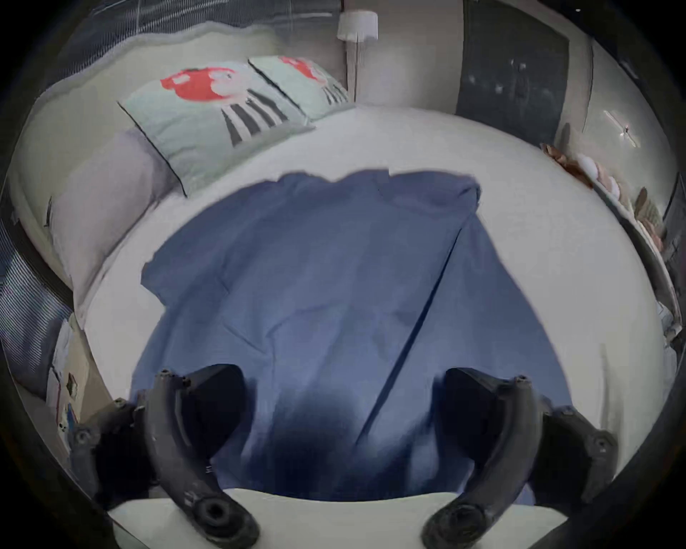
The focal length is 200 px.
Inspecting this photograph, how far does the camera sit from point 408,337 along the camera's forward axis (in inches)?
4.39

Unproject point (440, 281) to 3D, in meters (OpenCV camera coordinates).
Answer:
(0.069, 0.006, 0.134)

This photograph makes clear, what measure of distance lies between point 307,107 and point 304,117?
196mm

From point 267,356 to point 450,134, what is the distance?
718 millimetres

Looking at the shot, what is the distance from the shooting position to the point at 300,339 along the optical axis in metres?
0.114

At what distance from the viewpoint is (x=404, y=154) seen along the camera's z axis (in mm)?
337

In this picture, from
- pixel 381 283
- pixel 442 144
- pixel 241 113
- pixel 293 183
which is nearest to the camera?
pixel 381 283

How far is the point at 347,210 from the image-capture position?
0.606ft

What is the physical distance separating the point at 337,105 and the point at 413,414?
0.963 metres

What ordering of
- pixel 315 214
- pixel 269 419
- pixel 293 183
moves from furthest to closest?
pixel 293 183 → pixel 315 214 → pixel 269 419

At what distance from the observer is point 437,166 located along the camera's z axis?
306 mm

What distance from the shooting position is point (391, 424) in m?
0.083

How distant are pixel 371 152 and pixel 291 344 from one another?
0.368 m

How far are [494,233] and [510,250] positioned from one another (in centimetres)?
2.9

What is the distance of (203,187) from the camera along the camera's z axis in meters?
0.298

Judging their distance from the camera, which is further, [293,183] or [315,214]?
[293,183]

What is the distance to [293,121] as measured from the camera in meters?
0.412

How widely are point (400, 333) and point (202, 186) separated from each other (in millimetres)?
400

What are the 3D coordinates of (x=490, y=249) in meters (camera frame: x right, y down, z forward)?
(0.133, -0.022, 0.153)

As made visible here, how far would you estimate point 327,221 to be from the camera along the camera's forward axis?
0.179 meters

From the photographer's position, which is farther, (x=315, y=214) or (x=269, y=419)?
(x=315, y=214)

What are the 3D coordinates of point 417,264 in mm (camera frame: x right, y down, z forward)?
(54, -7, 144)

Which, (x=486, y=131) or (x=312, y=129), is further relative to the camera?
(x=486, y=131)
